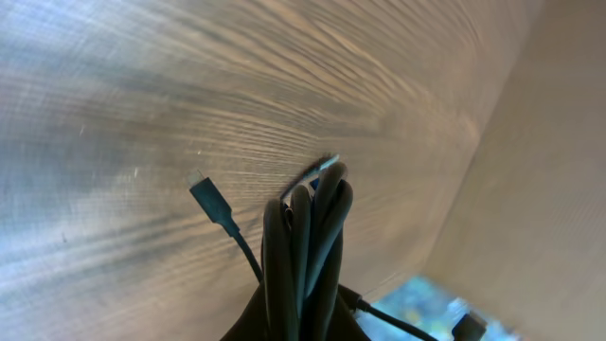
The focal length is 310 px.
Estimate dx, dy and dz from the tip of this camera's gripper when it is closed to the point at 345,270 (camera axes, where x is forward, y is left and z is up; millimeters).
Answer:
(380, -65, -120)

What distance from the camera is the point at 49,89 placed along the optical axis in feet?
0.469

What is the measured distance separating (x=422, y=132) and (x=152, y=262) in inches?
16.49

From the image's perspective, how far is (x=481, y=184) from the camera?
0.782 m

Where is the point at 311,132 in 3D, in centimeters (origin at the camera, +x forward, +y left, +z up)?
(29.1, -0.7, 3.7)

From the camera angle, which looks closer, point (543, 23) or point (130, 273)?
point (130, 273)

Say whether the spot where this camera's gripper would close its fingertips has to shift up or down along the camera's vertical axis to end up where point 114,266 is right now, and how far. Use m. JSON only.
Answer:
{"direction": "down", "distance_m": 0.029}

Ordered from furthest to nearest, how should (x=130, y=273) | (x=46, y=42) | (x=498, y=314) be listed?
(x=498, y=314), (x=130, y=273), (x=46, y=42)

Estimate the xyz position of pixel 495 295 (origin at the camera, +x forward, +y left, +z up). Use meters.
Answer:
(0.760, -0.478, -0.309)

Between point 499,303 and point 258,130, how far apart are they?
81.5cm

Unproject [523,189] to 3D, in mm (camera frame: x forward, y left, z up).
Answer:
(725, -522, -45)

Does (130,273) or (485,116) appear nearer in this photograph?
(130,273)

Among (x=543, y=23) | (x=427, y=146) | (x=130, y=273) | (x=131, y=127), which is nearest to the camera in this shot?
(x=131, y=127)

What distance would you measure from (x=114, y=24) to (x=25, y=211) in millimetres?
105

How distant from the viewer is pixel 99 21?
147 millimetres

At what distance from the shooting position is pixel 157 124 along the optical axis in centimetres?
18.6

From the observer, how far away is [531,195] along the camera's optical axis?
71.5 centimetres

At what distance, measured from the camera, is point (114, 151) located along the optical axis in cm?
17.3

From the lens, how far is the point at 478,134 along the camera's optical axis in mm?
746

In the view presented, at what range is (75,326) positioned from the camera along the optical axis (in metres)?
0.197

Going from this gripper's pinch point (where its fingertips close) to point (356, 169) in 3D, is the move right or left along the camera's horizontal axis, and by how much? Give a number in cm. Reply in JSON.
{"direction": "right", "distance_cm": 6.6}

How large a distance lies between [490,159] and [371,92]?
58.7cm

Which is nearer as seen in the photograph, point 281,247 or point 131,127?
point 281,247

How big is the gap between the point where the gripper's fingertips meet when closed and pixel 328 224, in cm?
2.3

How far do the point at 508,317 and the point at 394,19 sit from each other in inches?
30.79

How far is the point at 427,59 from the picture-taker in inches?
15.89

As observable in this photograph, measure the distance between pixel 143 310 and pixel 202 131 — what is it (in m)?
0.144
